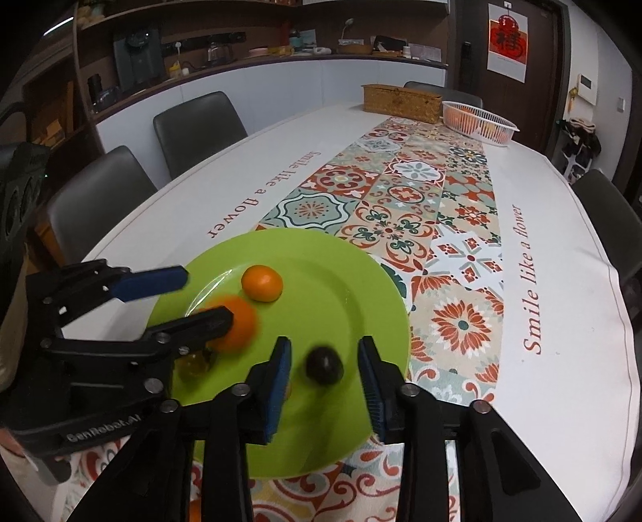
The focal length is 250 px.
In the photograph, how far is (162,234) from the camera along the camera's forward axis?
30.0 centimetres

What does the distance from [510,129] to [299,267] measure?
74.5cm

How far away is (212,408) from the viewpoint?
0.064 metres

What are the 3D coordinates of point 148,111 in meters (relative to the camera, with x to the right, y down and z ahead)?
(-0.664, -0.620, 0.595)

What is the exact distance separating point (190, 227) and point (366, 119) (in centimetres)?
59.7

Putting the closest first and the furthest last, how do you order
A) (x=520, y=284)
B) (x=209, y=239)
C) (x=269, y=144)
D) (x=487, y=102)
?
(x=520, y=284) < (x=209, y=239) < (x=269, y=144) < (x=487, y=102)

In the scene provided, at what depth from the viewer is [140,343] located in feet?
0.261

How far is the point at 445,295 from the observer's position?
0.688 feet

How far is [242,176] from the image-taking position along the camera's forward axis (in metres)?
0.392

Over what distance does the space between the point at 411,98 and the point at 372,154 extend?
405mm

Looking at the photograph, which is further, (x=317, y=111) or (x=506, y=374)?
(x=317, y=111)

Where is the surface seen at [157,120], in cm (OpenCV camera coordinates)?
(-62.2, -57.8, 62.0)

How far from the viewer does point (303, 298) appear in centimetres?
20.8

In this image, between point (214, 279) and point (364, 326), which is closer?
point (364, 326)

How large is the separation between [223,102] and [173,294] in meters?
1.013

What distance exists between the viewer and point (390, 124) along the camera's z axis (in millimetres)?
581

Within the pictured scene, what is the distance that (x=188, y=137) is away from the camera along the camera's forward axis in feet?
2.425

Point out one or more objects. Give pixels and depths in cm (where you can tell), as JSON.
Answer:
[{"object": "dark plum", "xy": [324, 366], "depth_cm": 13.7}, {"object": "orange fruit", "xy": [195, 512]}, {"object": "large orange", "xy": [237, 325]}, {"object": "green plate", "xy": [361, 281], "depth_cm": 20.4}]
